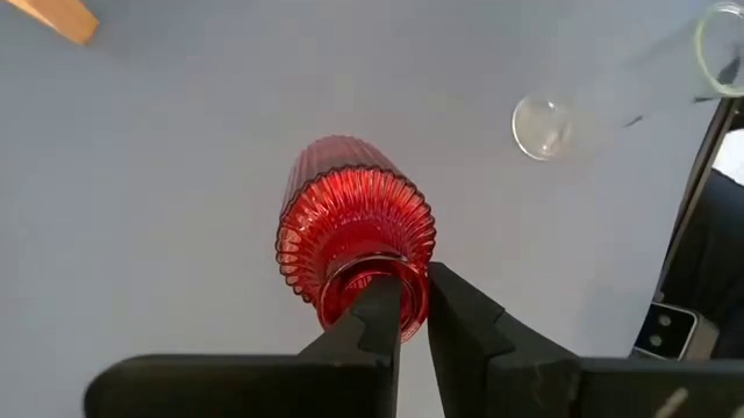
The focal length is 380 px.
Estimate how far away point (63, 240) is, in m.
0.235
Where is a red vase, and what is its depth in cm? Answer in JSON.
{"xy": [355, 233], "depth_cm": 11.2}
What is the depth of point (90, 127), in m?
0.240
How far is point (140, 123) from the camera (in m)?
0.247
